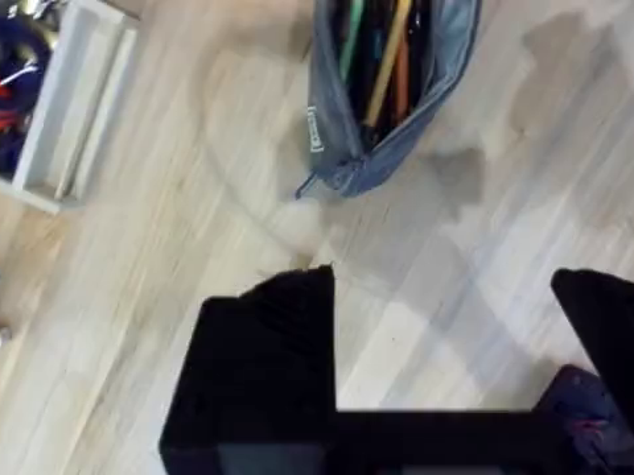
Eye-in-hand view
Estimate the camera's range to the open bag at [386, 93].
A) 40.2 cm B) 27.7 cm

A) 40.2 cm

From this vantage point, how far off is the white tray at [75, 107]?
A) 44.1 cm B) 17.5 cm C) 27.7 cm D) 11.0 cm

A) 44.1 cm

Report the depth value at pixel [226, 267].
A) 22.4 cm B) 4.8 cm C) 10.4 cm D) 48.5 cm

D) 48.5 cm

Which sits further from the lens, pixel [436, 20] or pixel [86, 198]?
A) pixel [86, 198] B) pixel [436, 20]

A) pixel [86, 198]

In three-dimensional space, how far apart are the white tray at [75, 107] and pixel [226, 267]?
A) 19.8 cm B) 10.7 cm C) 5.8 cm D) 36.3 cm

A) 19.8 cm

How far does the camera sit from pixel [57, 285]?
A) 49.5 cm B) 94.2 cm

A) 49.5 cm

